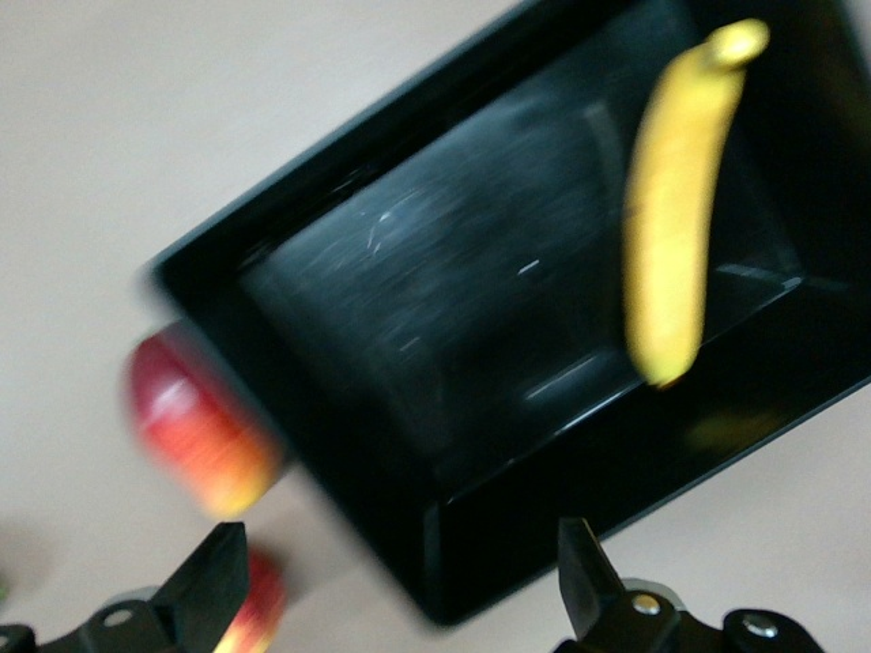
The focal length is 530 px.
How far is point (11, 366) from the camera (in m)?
0.331
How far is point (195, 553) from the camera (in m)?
0.131
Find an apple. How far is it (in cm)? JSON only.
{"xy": [192, 425], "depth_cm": 29.1}
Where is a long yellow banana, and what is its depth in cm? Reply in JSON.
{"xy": [697, 94], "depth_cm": 26.7}
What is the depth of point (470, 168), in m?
0.319
